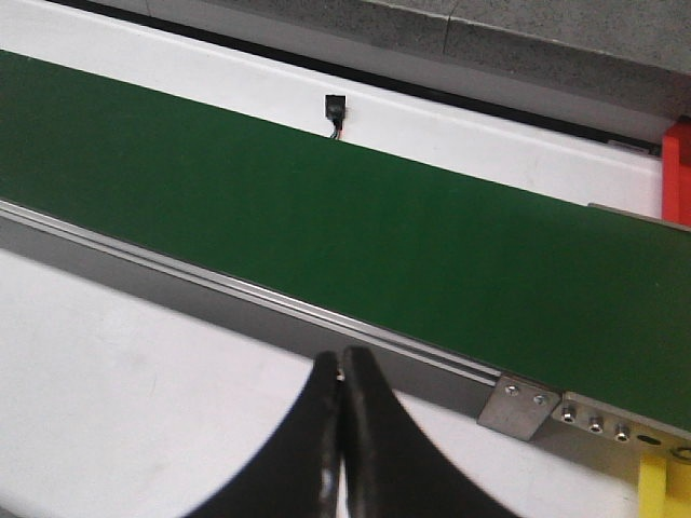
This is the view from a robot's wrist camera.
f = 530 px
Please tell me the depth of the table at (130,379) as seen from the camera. 361mm
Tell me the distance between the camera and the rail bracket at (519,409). 311mm
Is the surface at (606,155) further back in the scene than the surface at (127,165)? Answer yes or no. yes
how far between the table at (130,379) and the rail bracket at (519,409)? 251mm
